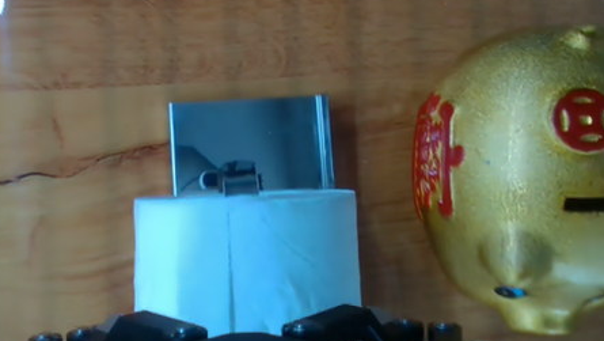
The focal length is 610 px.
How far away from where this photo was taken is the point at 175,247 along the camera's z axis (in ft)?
0.904

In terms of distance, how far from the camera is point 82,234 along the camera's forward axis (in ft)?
1.230

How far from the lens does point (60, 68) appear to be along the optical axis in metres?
0.375

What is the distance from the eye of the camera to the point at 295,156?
383mm

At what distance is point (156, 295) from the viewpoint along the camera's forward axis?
28.1 cm

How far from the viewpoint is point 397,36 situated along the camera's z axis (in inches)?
15.67

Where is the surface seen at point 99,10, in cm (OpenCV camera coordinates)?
(-12.9, -10.2, 37.9)

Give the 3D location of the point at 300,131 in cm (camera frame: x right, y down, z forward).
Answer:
(-0.1, -2.5, 38.4)

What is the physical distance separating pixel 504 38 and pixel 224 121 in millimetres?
167

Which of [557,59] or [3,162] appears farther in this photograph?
[3,162]

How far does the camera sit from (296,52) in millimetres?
391

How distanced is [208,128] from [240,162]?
3.0cm

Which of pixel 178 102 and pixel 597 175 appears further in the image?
pixel 178 102

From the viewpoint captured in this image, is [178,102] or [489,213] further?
[178,102]

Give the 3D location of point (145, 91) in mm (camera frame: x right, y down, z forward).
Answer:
(-99, -50, 381)

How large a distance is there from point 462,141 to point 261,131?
0.424 ft

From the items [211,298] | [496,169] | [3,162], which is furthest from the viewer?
[3,162]

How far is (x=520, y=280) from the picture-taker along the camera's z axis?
293 millimetres

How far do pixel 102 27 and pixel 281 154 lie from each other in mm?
139

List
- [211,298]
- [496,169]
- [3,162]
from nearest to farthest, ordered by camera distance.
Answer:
[211,298] → [496,169] → [3,162]

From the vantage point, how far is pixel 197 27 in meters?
0.385

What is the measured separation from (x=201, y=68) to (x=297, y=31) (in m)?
0.066

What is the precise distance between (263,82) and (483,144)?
0.150 metres
